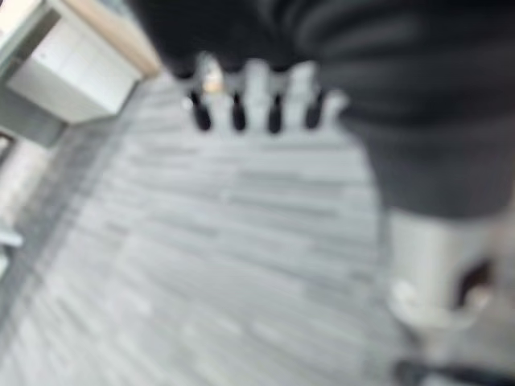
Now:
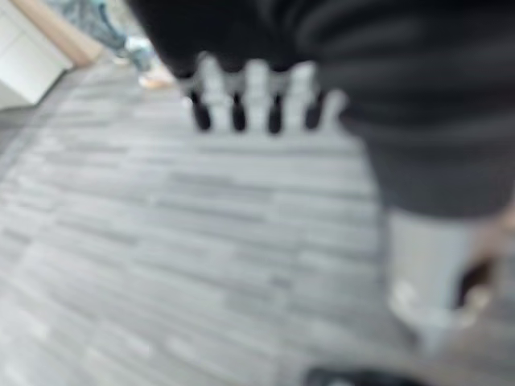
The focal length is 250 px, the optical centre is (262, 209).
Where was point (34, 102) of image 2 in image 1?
[115, 112]
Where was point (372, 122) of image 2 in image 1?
on the gripper
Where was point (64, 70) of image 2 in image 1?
[136, 81]
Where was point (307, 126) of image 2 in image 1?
on the gripper
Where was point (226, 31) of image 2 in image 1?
on the gripper
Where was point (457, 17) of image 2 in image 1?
on the gripper
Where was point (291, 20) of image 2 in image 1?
on the gripper
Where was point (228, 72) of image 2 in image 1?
on the gripper
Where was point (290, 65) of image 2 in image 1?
on the gripper
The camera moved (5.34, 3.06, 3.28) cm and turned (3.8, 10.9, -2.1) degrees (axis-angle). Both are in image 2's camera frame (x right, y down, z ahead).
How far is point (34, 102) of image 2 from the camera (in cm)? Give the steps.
Same point in image 1: (115, 112)
Lens distortion: small
Corrected for the turn = (115, 112) rotated by (-3.8, -10.9, 2.1) degrees = (51, 111)
Disparity in x = 51 - 34 = 17 px
Pixels from centre = 51 - 262 = -211 px
Depth = (focal length * move right - pixels from centre * move ahead) / disparity = (250 * 5.34 - (-211) * 3.28) / 17 = (1335 - (-692.08)) / 17 = 2027.08 / 17 = 119.2 cm
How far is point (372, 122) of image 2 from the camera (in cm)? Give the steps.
Same point in image 1: it moves with the camera, so can't triangulate
Estimated depth ~ 7.3 cm
